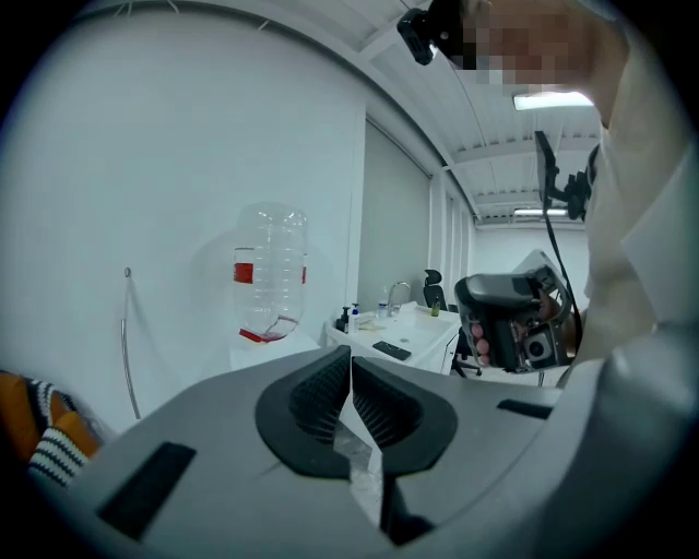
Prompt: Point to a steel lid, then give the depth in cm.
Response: I can't tell, because I don't see any steel lid.

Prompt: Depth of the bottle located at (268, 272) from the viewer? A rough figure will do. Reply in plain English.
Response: Along the camera's viewing axis, the bottle located at (268, 272) is 46 cm out.

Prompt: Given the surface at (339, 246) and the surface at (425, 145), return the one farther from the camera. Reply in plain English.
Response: Between the surface at (339, 246) and the surface at (425, 145), the greater distance from the camera belongs to the surface at (425, 145).

